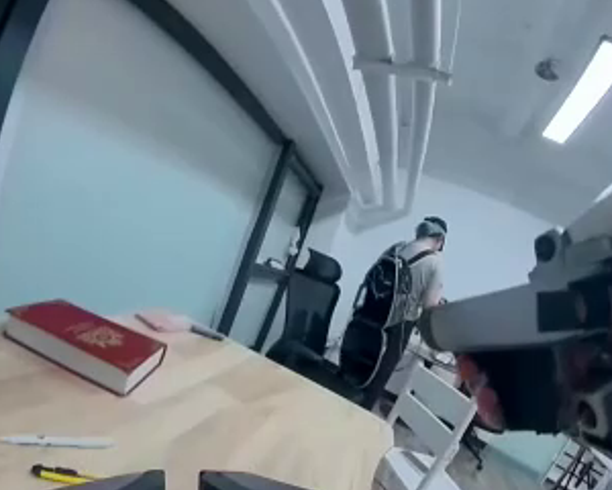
How far from the camera would you say the point at (25, 223) is (m)? Digits only.
0.696
Of the two, the point at (345, 168) and the point at (54, 270), which one is farther back?
point at (345, 168)
Estimate how far from the lens the point at (217, 286) is. (in m) Digits only.
1.961
